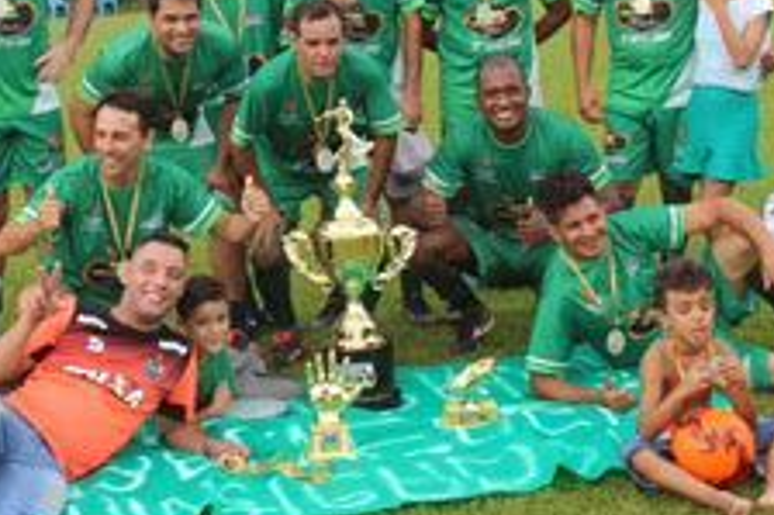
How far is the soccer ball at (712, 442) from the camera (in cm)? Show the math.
Edges: (667, 447), (757, 447)
Physical span ≈ 25.2 cm
Span in the image = 757 - 667 = 90 px
Focal length ≈ 1650 px
Depth = focal length * physical span / span in the image = 1650 * 25.2 / 90 = 462.0 cm
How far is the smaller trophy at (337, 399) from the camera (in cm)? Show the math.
Edges: (330, 349), (328, 463)
Physical span ≈ 35.3 cm
Span in the image = sqrt((330 - 328)^2 + (463 - 349)^2) = 114 px
Depth = focal length * physical span / span in the image = 1650 * 35.3 / 114 = 510.9 cm
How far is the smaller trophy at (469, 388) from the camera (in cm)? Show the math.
Edges: (469, 362), (469, 427)
Physical span ≈ 21.6 cm
Span in the image = 427 - 362 = 65 px
Depth = focal length * physical span / span in the image = 1650 * 21.6 / 65 = 548.3 cm
